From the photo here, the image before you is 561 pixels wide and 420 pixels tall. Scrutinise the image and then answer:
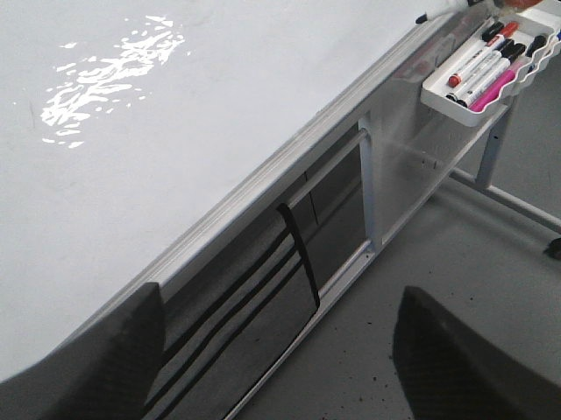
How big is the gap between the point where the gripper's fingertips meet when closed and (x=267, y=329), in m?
0.472

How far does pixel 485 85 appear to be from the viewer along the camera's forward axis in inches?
21.97

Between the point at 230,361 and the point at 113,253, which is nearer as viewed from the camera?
the point at 113,253

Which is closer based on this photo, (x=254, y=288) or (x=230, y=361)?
(x=254, y=288)

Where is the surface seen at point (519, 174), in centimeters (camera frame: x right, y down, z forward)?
(69.5, -5.2, 127.3)

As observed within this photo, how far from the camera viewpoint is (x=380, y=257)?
1208mm

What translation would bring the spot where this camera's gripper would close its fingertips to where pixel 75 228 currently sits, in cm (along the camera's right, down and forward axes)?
(-13.4, -0.9, 17.0)

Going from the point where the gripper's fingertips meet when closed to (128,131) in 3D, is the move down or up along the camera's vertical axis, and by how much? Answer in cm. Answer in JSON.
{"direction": "up", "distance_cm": 7.5}

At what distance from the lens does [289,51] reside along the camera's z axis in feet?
1.148

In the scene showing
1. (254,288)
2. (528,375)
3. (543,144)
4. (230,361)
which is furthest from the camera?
(543,144)

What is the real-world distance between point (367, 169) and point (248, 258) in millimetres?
214

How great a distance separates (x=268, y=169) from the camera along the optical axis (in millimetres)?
351

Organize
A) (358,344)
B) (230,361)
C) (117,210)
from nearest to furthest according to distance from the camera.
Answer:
(117,210)
(230,361)
(358,344)

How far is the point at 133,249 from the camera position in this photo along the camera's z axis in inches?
12.06

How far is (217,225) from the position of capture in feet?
1.092

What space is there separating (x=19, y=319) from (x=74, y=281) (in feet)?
0.124

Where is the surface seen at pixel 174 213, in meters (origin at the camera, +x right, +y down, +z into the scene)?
(-0.078, 0.015, 0.318)

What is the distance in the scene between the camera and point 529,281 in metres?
1.101

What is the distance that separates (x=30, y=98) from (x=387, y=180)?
18.95 inches

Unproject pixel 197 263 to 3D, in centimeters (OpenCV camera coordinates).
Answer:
(-6.5, 5.6, 33.8)

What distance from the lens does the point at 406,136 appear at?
1.991 ft

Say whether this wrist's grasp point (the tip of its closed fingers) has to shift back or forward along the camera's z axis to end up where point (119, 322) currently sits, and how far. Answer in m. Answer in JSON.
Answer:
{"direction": "back", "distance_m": 0.029}

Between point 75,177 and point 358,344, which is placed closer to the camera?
point 75,177

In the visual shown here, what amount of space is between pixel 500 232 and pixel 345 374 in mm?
571

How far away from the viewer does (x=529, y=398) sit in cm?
6.8

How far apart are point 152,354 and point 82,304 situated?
0.218 m

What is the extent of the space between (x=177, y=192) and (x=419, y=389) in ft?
0.813
